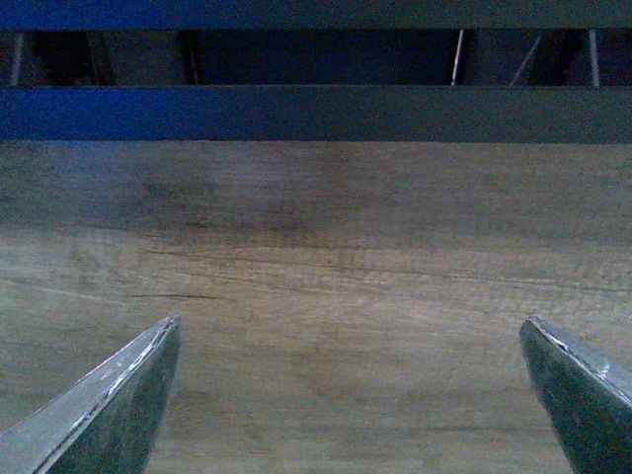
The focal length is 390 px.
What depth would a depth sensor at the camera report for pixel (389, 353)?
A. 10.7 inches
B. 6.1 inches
A
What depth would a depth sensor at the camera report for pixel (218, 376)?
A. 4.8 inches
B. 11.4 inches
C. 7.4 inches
B
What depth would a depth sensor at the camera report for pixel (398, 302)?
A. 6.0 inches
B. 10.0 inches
B
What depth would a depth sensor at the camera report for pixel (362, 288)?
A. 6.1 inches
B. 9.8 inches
B
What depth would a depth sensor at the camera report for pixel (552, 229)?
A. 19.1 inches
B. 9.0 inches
B
